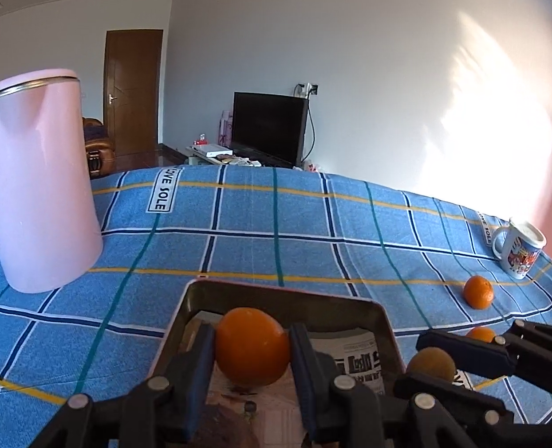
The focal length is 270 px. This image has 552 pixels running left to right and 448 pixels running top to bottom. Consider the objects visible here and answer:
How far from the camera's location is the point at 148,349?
6.71 inches

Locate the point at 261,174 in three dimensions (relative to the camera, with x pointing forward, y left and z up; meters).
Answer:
(0.401, 0.021, 0.074)

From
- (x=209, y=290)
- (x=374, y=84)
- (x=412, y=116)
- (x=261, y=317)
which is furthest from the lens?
(x=374, y=84)

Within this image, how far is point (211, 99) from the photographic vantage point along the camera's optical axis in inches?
102.76

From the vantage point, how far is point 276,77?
1839 mm

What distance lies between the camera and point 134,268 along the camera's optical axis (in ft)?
0.832

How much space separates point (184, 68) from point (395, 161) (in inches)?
117.86

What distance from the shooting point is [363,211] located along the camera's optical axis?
0.402 m

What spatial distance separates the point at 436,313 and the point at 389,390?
159mm

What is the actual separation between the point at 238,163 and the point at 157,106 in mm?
2859

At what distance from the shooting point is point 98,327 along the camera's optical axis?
0.576 feet

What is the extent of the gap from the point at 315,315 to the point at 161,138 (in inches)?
177.49

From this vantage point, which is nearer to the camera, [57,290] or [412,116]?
[57,290]

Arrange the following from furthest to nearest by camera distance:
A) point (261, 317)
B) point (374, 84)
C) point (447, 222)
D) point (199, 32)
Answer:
point (199, 32) > point (374, 84) > point (447, 222) > point (261, 317)

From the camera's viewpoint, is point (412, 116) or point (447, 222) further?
point (412, 116)

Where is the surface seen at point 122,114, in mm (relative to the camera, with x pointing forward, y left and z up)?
(3401, 2247, 1763)

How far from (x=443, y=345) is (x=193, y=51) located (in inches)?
141.62

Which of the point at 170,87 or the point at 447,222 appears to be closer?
the point at 447,222

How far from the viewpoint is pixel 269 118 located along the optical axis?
1.744 metres

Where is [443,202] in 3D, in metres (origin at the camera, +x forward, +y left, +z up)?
(0.464, -0.331, 0.053)

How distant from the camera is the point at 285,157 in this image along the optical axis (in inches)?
67.49

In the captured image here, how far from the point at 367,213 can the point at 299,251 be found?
144mm

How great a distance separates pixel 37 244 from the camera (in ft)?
0.606
